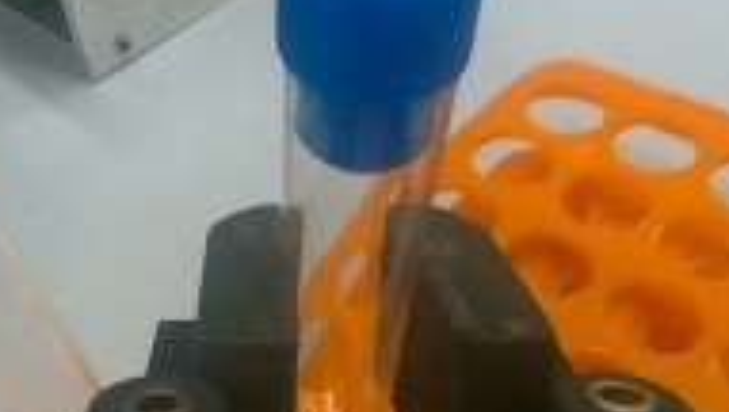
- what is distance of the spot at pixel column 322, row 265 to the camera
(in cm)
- 7 centimetres
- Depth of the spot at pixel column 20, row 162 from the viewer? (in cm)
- 28 centimetres
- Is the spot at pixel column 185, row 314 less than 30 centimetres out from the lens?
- yes
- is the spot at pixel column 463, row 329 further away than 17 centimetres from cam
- no
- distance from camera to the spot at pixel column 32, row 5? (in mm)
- 309 millimetres
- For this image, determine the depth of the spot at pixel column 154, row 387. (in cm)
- 7 centimetres
